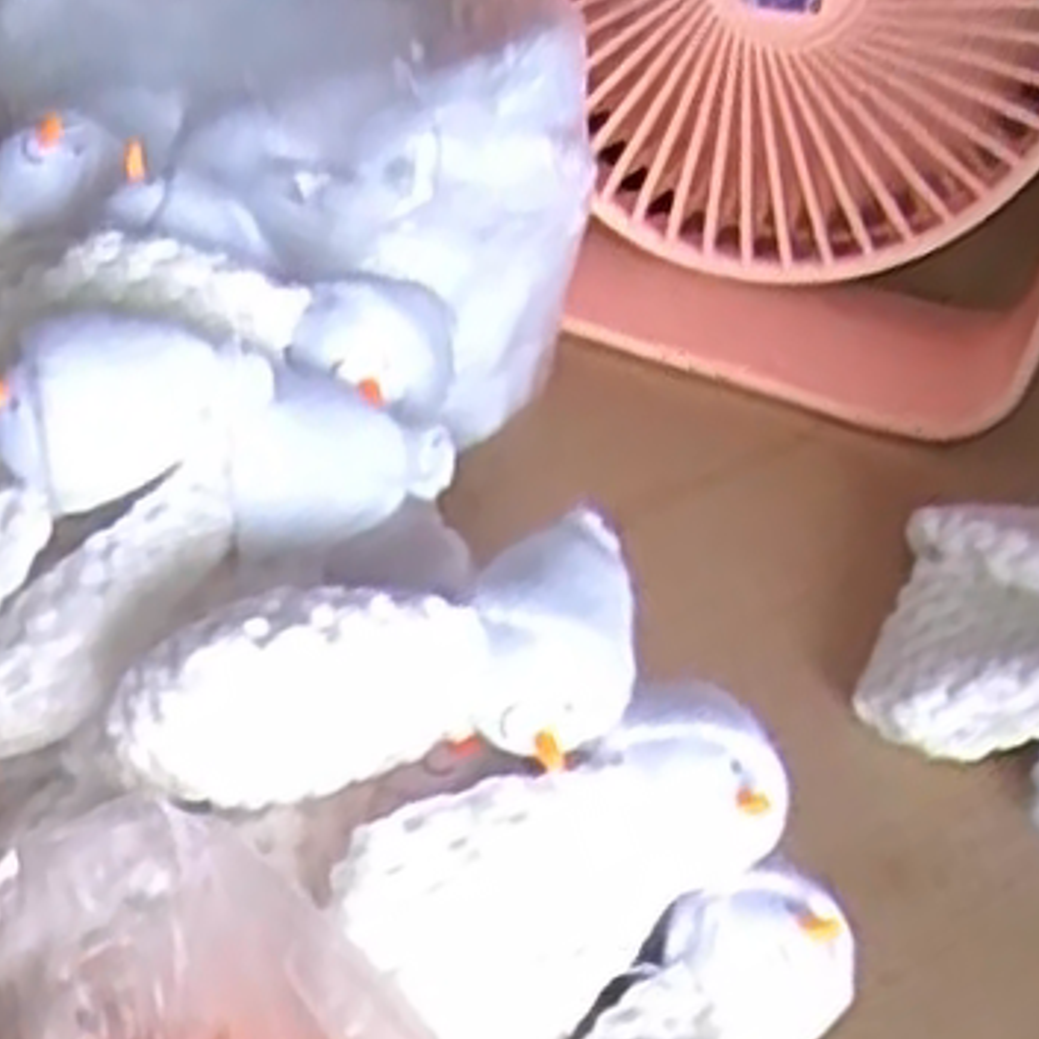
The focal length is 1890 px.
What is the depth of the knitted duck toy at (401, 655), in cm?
28.8
